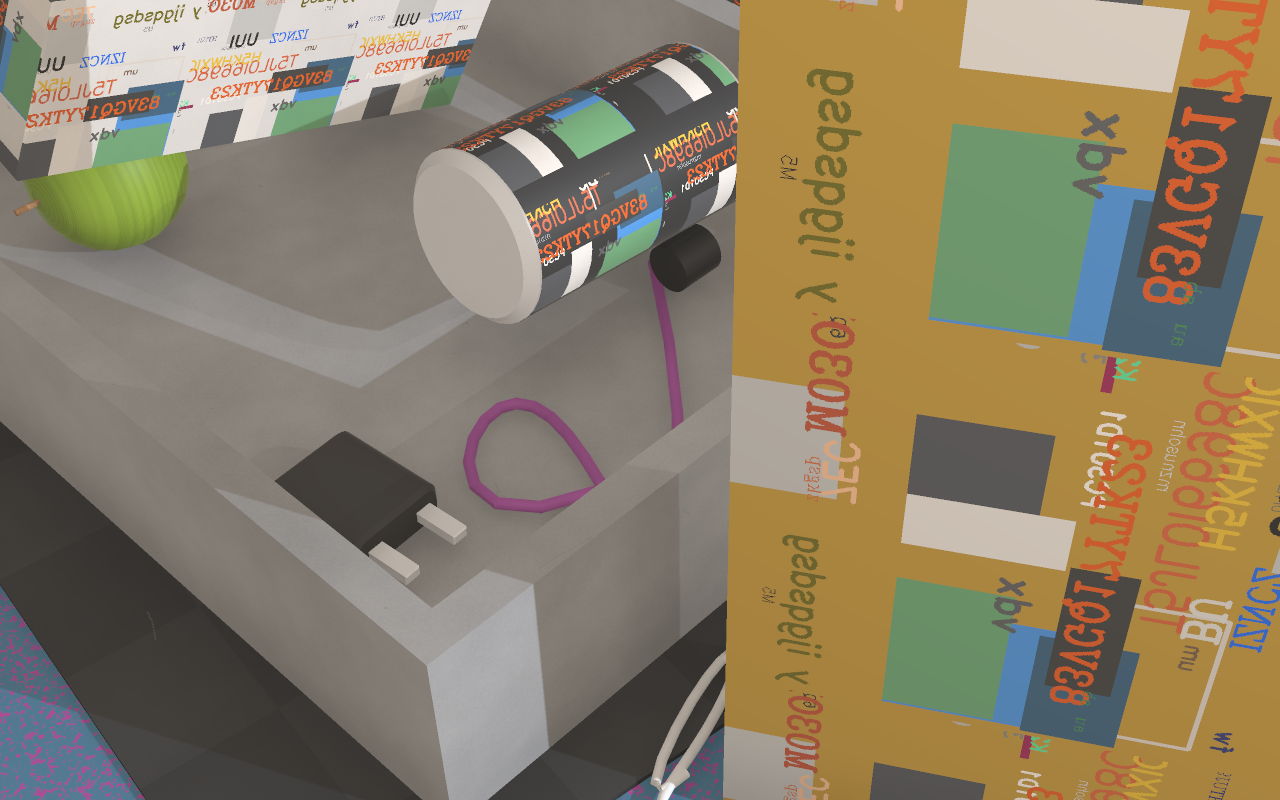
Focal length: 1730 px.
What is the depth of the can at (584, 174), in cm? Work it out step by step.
Physical span ≈ 6.4 cm
Edge pixels: (549, 98), (625, 262)
Apparent span = √((625 - 549)² + (262 - 98)²) = 181 px
Depth = focal length · physical span / apparent span = 1730 · 6.4 / 181 = 61.2 cm
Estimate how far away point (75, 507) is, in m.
0.596
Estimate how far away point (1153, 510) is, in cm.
38.2
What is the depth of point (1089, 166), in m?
0.328
